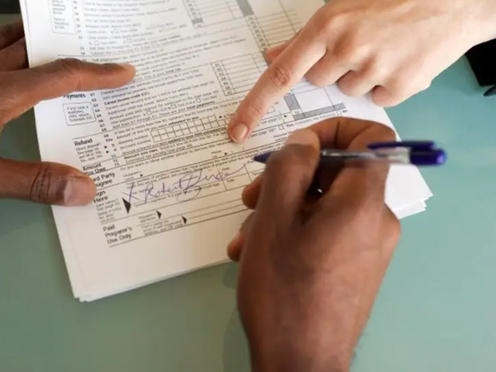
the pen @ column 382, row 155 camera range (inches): 20.7
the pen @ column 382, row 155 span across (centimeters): 1.2
